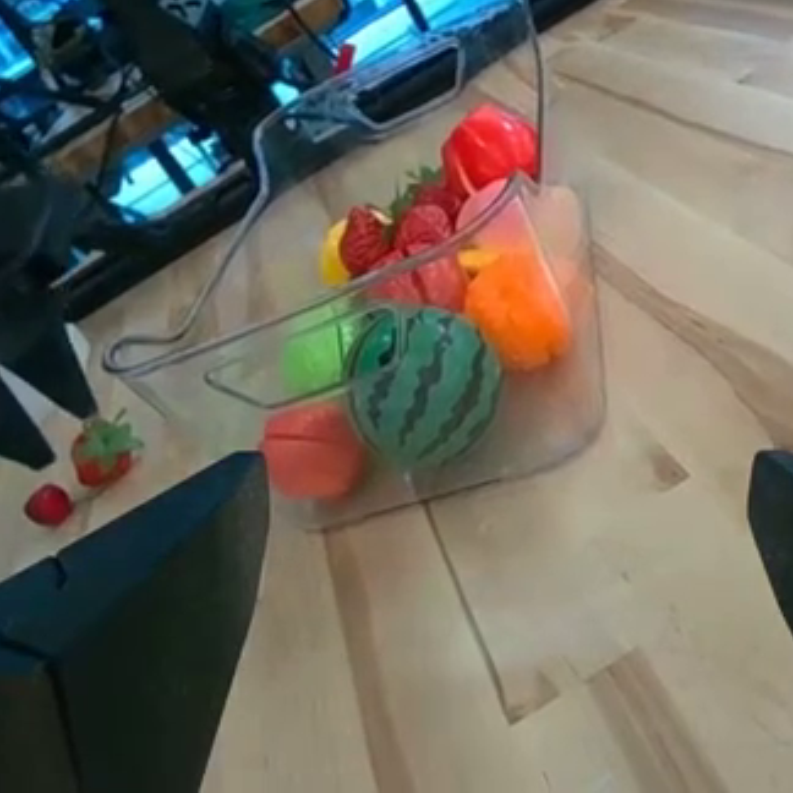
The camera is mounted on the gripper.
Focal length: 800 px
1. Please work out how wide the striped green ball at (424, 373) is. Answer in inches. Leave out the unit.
2.1
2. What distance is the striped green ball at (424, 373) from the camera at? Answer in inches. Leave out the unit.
11.3
